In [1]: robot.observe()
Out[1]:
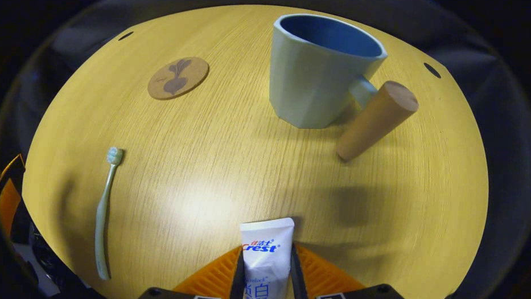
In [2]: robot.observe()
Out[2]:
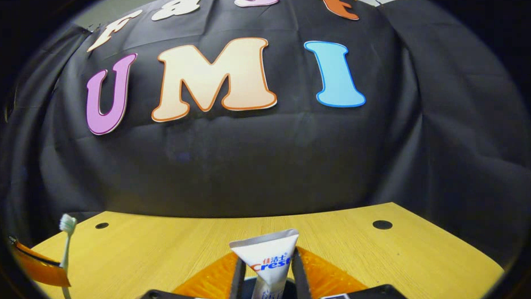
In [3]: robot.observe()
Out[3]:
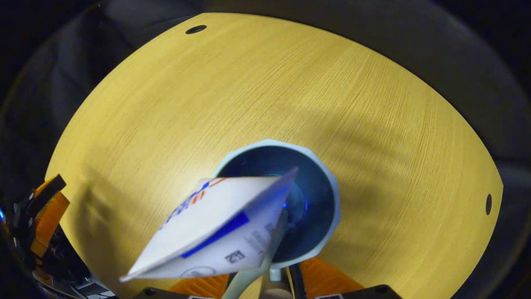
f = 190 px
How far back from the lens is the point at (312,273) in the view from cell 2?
approx. 3.3 inches

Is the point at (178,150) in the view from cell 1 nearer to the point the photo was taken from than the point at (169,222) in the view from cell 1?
no

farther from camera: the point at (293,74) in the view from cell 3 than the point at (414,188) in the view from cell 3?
yes

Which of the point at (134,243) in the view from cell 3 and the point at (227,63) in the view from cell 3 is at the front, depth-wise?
the point at (134,243) in the view from cell 3

